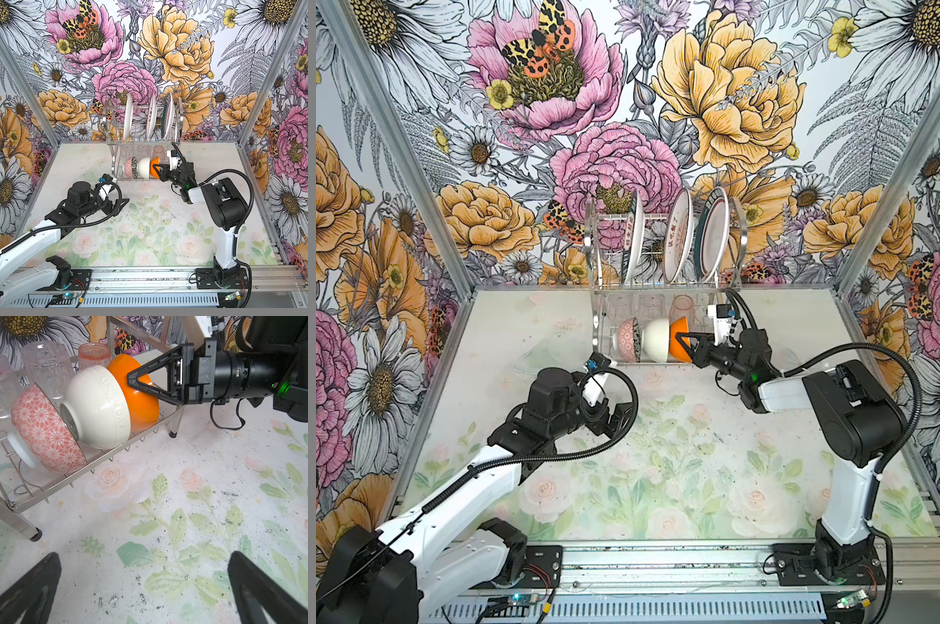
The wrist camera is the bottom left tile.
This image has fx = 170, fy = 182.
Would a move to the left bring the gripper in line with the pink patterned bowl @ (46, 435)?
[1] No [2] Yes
[2]
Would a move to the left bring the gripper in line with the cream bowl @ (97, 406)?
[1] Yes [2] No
[1]
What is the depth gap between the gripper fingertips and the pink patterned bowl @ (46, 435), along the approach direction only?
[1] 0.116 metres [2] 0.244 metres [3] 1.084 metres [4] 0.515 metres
[1]
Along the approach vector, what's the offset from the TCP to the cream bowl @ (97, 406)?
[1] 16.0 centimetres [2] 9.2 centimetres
[1]
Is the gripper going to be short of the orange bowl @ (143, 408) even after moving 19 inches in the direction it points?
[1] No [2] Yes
[1]
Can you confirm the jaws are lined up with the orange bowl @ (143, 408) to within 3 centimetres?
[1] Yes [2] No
[2]
